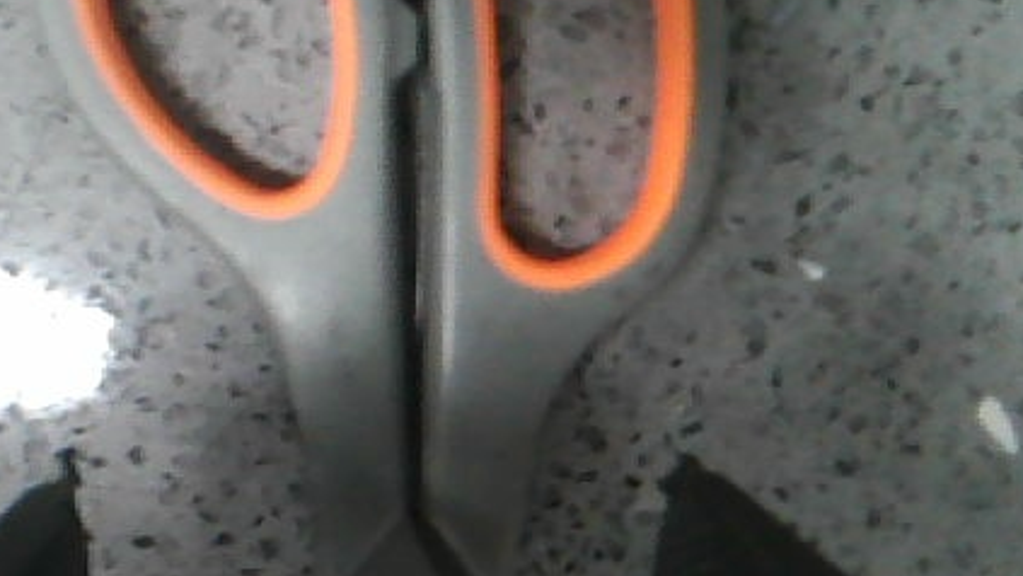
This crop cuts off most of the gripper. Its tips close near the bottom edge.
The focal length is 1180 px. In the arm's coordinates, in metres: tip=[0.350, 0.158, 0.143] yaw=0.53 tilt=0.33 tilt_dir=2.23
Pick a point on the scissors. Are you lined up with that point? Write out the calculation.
Scissors: at (429, 356)
Spot straight below the gripper: (398, 517)
Error right in the picture ≈ 0.004 m
Error up in the picture ≈ 0.019 m
Picture right, in the arm's axes = (cos(yaw), sin(yaw)) = (cos(0.53), sin(0.53)) = (0.863, 0.506)
Picture up, in the arm's axes = (-sin(yaw), cos(yaw)) = (-0.506, 0.863)
Move = error right × picture right + error up × picture up = 0.004 × (0.863, 0.506) + 0.019 × (-0.506, 0.863) = (-0.006, 0.018) m
New position = tip + move = (0.350, 0.158) + (-0.006, 0.018) = (0.344, 0.176) m
Distance to move = √((-0.006)² + 0.018²) = 0.019 m
Lined up (within 0.02 m)? 0.019 < 0.02, so yes
